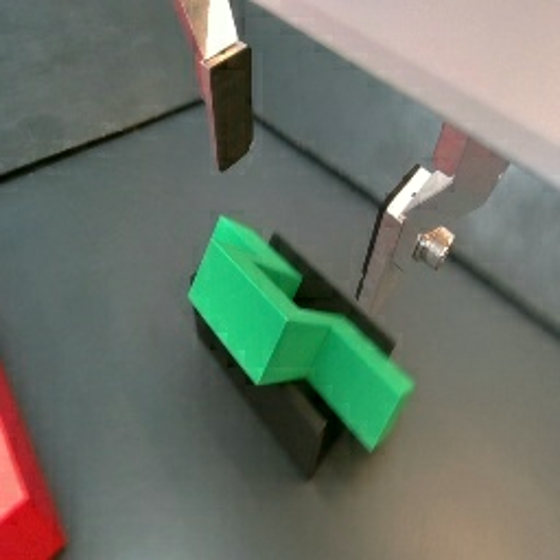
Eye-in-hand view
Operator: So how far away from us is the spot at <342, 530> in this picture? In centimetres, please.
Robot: 20.1 centimetres
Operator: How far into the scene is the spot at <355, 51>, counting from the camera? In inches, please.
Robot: 2.9 inches
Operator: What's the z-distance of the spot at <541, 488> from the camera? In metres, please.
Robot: 0.221 metres
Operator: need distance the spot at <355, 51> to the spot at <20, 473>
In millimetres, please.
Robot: 194 millimetres
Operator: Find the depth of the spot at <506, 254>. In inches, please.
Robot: 12.5 inches
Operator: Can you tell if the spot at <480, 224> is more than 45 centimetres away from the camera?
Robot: no
